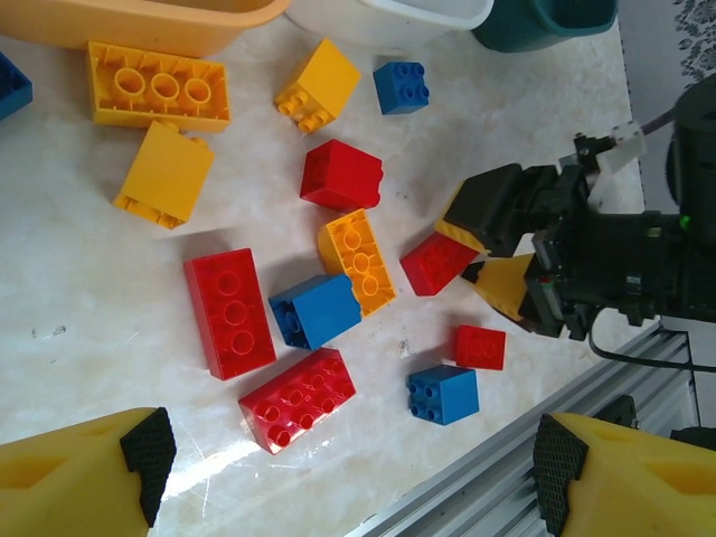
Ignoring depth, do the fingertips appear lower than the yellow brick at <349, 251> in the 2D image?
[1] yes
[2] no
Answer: 1
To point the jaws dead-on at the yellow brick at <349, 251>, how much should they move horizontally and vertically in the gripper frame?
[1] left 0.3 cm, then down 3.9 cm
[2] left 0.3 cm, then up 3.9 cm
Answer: 1
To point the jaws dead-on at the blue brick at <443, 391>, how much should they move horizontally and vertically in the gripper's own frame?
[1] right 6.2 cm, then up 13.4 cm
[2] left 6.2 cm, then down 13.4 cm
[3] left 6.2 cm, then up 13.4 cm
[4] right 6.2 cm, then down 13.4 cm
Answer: 4
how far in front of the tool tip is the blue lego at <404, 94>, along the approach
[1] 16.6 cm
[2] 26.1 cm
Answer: 2
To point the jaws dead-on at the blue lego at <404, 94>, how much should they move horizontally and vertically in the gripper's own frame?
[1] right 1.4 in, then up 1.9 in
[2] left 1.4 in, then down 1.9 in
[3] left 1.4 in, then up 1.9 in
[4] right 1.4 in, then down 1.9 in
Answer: 1
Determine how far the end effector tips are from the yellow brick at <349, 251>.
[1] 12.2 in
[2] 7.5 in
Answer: 2
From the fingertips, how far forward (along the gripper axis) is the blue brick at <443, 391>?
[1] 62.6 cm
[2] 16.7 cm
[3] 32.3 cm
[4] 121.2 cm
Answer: 2
